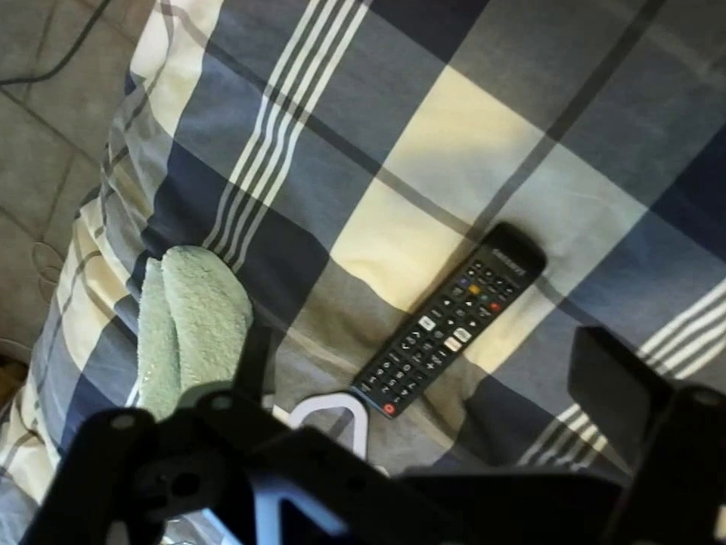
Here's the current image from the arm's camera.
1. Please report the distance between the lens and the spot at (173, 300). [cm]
43.3 cm
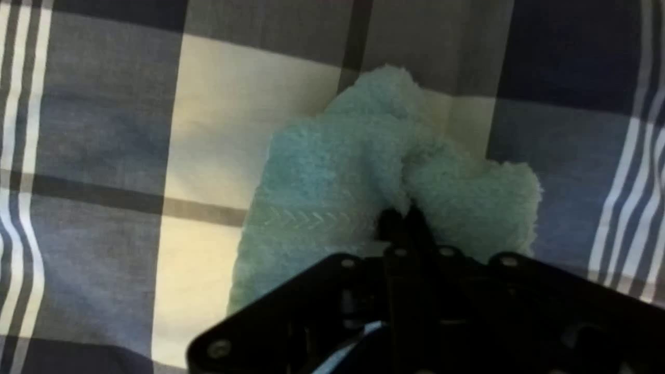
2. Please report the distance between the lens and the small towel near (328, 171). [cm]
15.9 cm
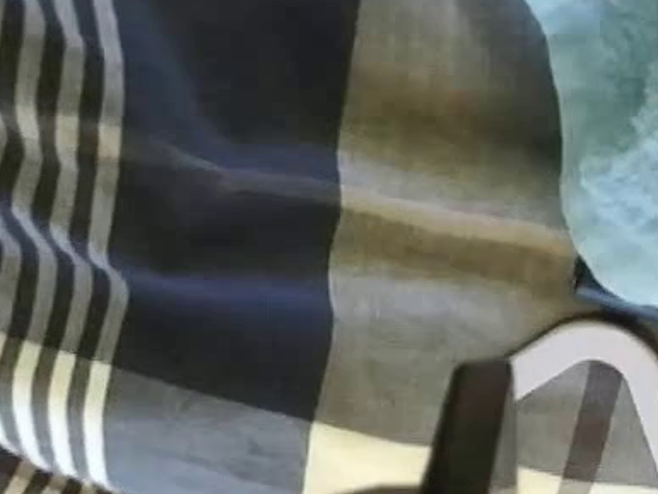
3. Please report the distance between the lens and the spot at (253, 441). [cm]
39.6 cm
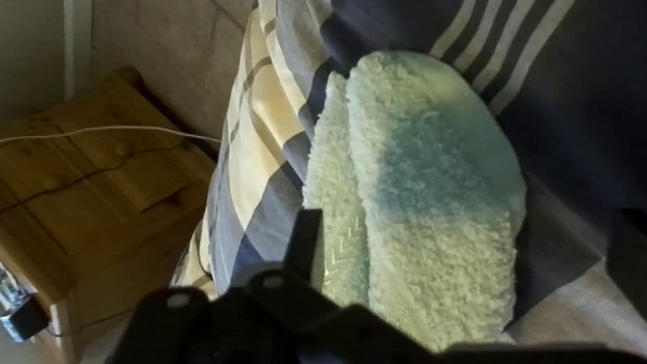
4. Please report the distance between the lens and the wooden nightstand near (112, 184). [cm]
155.7 cm
